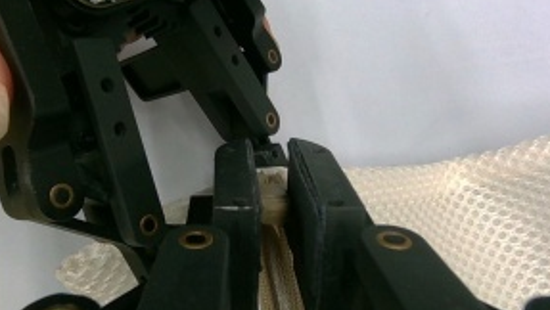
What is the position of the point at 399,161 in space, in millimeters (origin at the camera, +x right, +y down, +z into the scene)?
(50, 3, 174)

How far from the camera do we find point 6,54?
0.265 feet

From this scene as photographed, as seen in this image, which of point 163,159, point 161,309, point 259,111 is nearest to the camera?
point 161,309

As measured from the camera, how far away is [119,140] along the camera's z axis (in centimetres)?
9.6

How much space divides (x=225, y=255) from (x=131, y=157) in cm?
4.5

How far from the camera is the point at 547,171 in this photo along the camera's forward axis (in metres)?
0.160

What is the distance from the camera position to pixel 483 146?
0.585 feet

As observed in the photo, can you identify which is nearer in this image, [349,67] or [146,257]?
[146,257]

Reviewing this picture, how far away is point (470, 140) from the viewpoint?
0.586ft

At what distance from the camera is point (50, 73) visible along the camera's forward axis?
85 mm

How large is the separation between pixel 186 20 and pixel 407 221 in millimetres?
104

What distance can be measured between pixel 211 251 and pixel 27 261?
12.3 cm

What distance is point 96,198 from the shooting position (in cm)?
9.9

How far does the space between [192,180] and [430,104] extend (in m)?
0.105

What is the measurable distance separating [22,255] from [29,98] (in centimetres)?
9.9

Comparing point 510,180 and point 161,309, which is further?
point 510,180

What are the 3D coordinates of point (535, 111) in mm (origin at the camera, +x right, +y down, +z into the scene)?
(108, -18, 185)

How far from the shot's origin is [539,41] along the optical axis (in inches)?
7.76

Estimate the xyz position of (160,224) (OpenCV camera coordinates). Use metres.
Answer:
(-0.028, 0.017, 0.100)

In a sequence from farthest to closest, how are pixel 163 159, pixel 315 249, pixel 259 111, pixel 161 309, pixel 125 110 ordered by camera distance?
pixel 163 159 > pixel 259 111 > pixel 125 110 > pixel 315 249 > pixel 161 309

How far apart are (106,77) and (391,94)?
0.412ft

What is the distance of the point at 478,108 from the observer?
0.603 ft

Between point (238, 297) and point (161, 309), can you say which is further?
point (238, 297)
